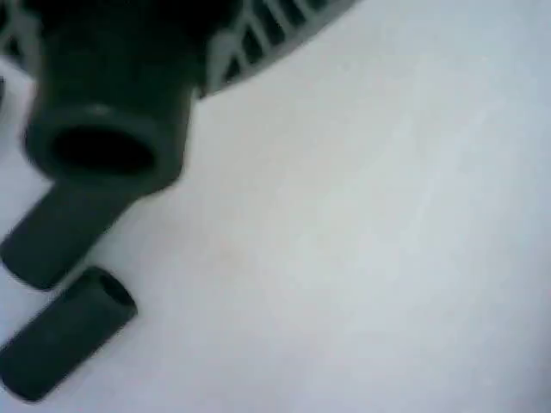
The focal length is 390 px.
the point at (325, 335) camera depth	21 cm
